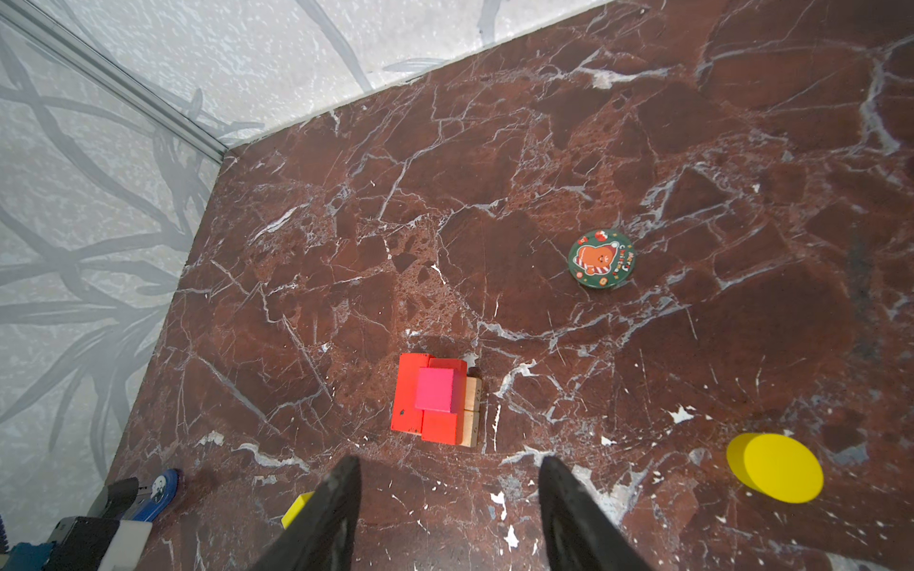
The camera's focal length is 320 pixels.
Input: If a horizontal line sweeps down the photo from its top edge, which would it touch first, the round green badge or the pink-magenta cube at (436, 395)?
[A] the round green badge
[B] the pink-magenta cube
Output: A
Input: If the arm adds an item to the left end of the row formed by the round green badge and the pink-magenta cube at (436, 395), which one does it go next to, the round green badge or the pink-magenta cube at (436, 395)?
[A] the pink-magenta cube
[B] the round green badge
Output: A
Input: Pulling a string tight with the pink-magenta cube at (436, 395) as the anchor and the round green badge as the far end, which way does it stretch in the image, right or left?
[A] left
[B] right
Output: B
